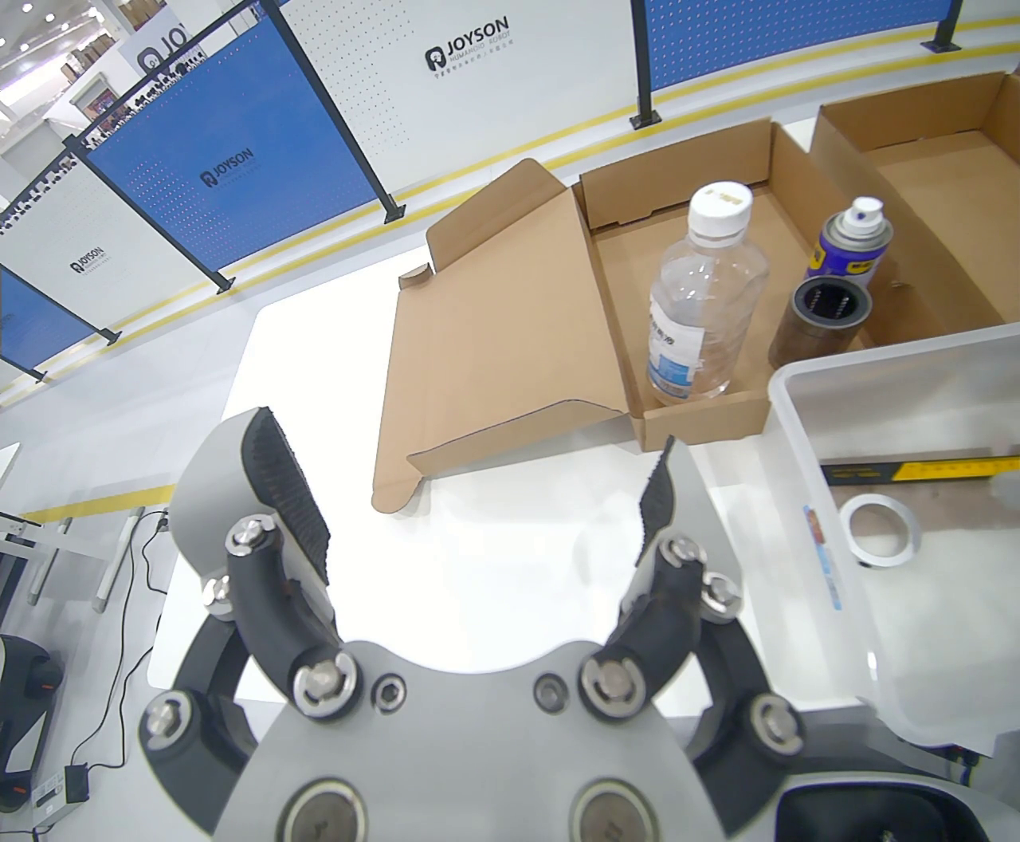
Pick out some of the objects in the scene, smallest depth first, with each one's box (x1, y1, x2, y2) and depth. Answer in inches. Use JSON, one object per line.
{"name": "clear plastic bottle", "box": [648, 182, 769, 403], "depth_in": 8.9}
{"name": "blue spray can", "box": [805, 197, 893, 287], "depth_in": 9.9}
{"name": "dark cylindrical can", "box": [768, 276, 872, 369], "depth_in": 10.8}
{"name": "open cardboard box", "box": [373, 120, 988, 513], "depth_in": 15.2}

